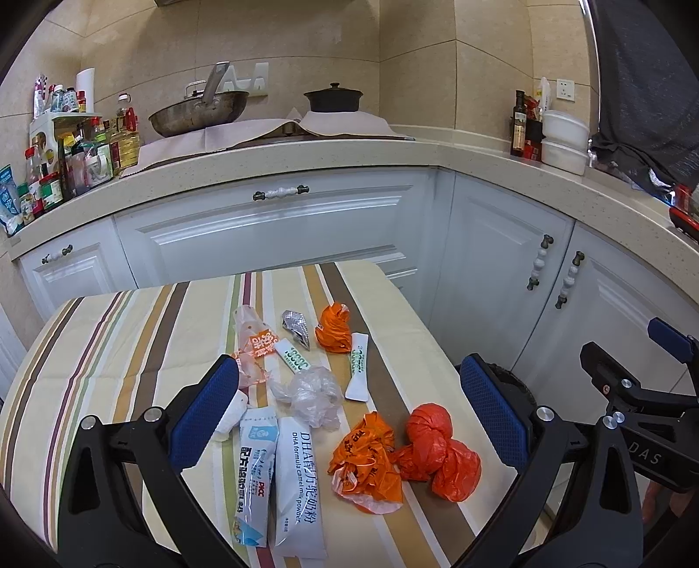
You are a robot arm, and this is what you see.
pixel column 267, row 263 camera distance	61.0 centimeters.
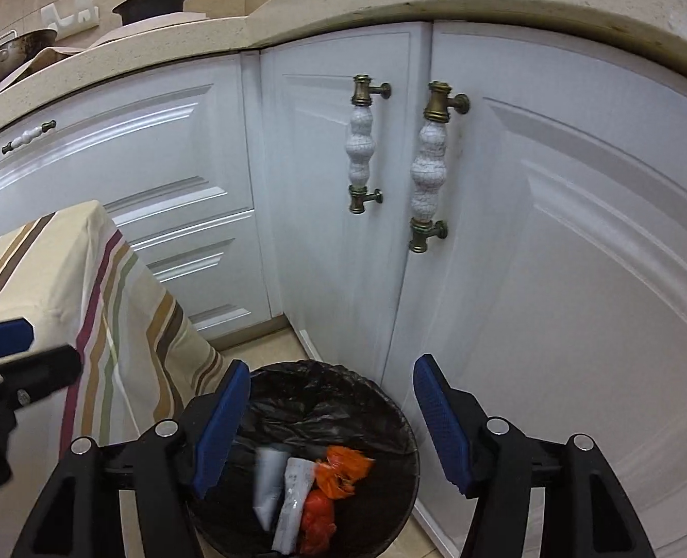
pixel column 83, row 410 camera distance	15.3 centimeters.
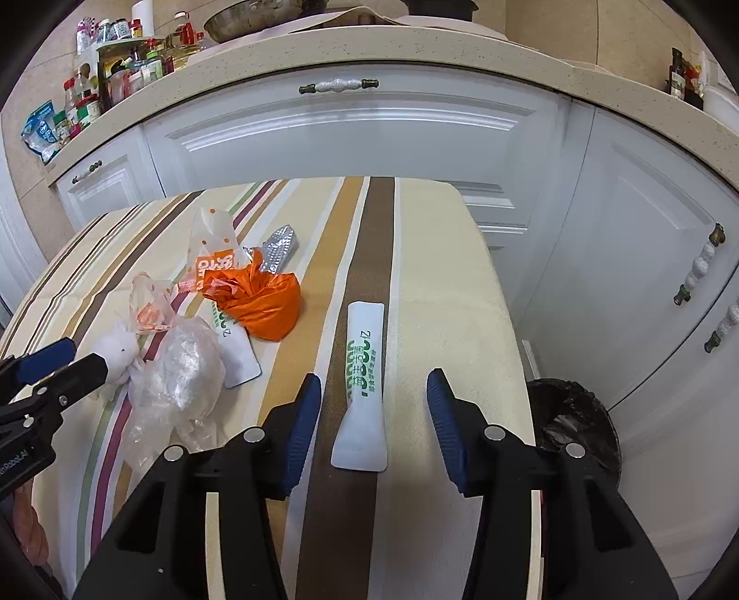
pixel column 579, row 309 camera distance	43.0 centimeters.
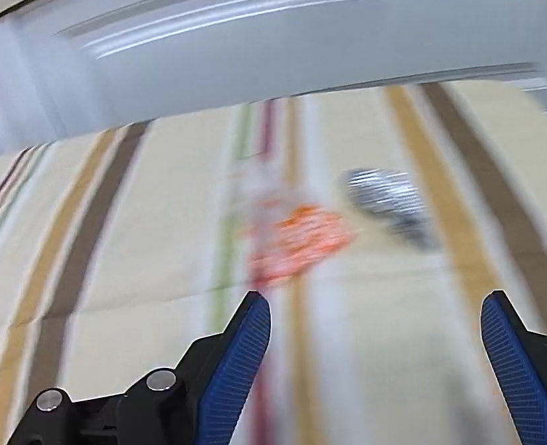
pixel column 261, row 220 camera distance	25.7 centimeters.
